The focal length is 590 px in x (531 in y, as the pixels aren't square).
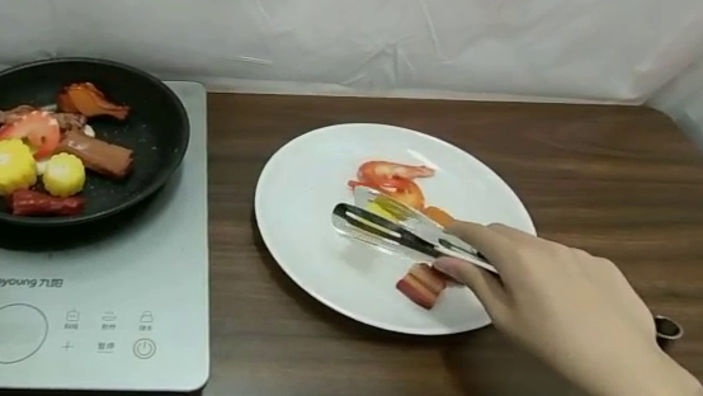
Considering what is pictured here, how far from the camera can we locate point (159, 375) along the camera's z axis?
0.399 metres

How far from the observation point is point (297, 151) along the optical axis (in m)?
0.579

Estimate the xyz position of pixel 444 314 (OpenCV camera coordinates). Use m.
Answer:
(0.069, 0.101, 0.523)

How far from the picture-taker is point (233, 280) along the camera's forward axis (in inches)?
20.26

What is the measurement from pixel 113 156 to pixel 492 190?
0.344 meters

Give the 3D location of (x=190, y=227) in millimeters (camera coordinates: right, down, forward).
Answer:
(-128, 28, 469)

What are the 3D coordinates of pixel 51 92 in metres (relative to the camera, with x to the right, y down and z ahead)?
(-0.279, -0.108, 0.505)

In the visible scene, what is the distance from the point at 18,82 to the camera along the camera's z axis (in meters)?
0.487

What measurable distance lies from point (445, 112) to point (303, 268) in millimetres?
331

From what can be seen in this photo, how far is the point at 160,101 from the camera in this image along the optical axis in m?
0.500

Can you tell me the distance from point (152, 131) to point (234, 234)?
0.130 m

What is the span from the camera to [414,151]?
24.13 inches

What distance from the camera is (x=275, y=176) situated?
0.556m

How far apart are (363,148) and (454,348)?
21.4cm

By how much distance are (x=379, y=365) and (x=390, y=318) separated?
0.039m

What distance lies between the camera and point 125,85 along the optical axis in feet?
1.699

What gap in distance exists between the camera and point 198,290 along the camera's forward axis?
43.8 centimetres
